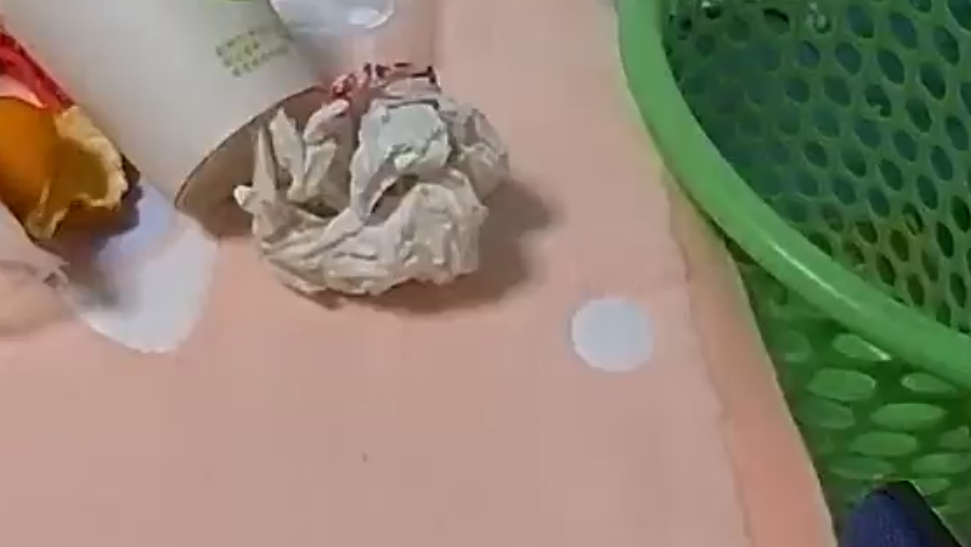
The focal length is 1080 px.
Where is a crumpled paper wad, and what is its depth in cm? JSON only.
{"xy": [383, 189], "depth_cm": 25.9}
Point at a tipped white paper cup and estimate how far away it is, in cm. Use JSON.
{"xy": [147, 23], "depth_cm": 26.9}
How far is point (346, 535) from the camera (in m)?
0.23
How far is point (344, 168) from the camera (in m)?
0.27
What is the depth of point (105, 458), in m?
0.24
